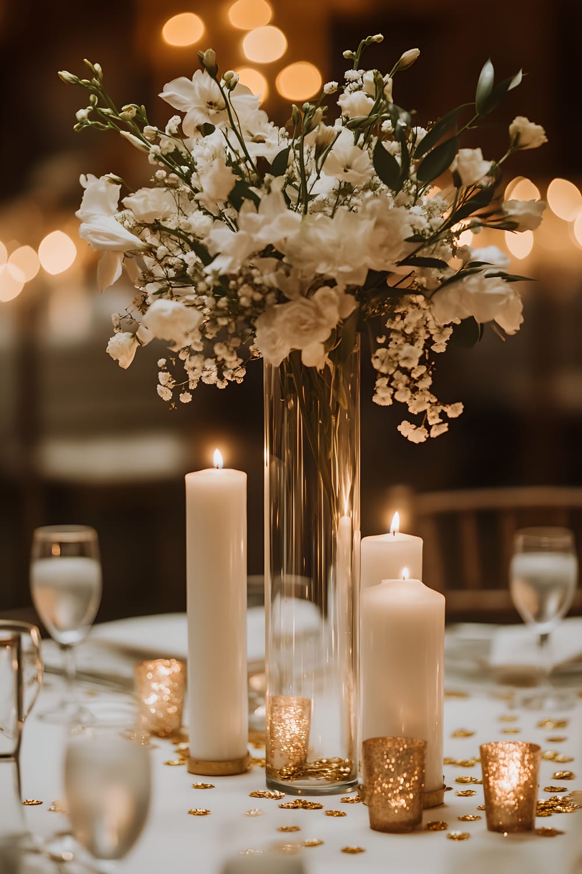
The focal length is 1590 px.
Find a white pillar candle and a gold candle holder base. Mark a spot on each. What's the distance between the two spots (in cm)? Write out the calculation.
White pillar candle: at (217, 613), depth: about 137.2 cm
Gold candle holder base: at (218, 767), depth: about 136.4 cm
Offset across the image: about 13.1 cm
Depth offset = 137.2 - 136.4 = 0.8 cm
Distance = sqrt(offset across the image^2 + depth offset^2) = sqrt(13.1^2 + 0.8^2) = 13.1 cm
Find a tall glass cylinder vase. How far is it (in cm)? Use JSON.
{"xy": [313, 571], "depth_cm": 131.5}
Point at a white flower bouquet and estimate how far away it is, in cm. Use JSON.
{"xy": [304, 231], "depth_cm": 121.2}
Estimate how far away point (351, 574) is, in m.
1.326
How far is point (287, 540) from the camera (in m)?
1.324
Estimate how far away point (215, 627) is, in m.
1.372
